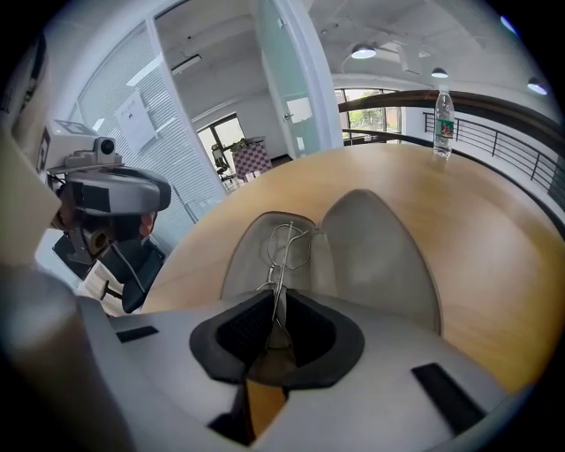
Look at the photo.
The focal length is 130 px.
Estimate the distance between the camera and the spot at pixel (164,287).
approx. 7.1 inches

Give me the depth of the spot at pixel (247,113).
approx. 116.2 inches

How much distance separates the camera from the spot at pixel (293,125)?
approx. 53.9 inches

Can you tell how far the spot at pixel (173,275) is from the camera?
approx. 7.7 inches

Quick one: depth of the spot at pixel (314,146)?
approx. 41.3 inches

